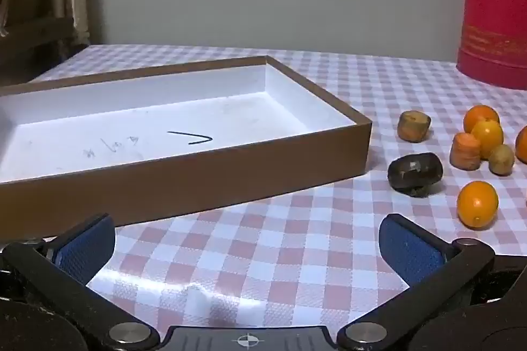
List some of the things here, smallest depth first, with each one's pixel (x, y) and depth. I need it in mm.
orange fruit: [477, 202]; 234 mm
brown vegetable piece: [501, 159]; 291 mm
brown vegetable piece: [465, 154]; 308 mm
orange fruit: [489, 133]; 314 mm
orange fruit: [478, 113]; 346 mm
brown vegetable piece: [413, 126]; 358 mm

